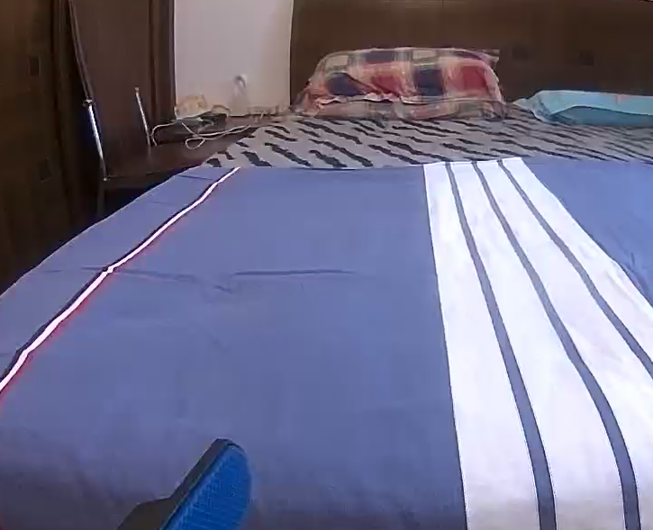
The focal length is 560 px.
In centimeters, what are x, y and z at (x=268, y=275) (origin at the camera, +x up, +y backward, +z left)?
(-1.1, -60.1, 6.3)

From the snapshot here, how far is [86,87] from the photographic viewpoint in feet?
5.043

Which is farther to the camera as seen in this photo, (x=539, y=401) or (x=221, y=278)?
(x=221, y=278)

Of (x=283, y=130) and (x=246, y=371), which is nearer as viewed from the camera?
(x=246, y=371)

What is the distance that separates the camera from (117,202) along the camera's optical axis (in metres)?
1.645

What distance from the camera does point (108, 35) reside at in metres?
1.719

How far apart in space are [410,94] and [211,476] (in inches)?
67.33

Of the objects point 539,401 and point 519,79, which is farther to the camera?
point 519,79

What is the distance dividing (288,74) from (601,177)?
1.528 meters

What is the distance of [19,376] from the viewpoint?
435mm

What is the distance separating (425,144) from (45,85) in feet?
3.818

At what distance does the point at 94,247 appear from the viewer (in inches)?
28.40

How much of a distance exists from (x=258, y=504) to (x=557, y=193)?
707 mm

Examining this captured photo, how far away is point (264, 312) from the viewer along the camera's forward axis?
52.2cm

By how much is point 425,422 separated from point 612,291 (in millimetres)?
265

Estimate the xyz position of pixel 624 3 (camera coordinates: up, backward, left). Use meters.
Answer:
(1.054, -1.762, -1.088)

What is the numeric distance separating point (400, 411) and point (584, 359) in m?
0.151

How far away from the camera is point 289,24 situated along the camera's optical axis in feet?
6.824

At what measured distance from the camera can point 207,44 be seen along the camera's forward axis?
7.120 feet

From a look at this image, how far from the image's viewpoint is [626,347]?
1.282ft

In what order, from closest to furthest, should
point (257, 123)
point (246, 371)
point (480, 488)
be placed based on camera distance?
point (480, 488) → point (246, 371) → point (257, 123)

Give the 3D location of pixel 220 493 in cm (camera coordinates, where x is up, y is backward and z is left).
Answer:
(-4.4, -10.4, 2.3)

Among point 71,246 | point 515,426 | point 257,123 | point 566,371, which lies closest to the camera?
point 515,426
